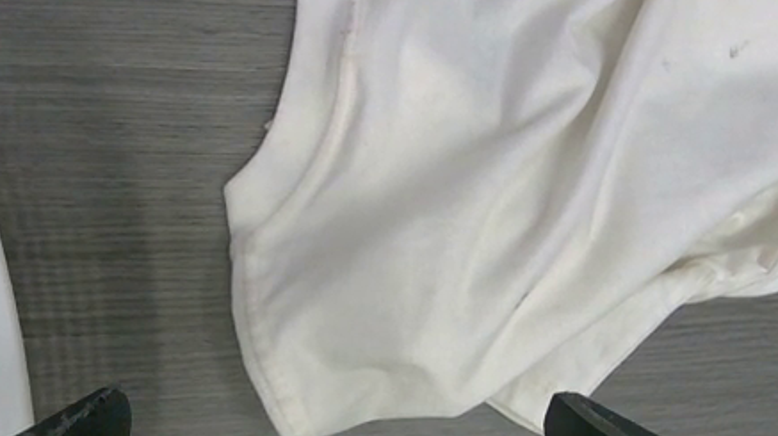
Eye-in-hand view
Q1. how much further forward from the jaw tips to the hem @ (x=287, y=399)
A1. 2.5 inches.

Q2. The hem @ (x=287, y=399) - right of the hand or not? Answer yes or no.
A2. No

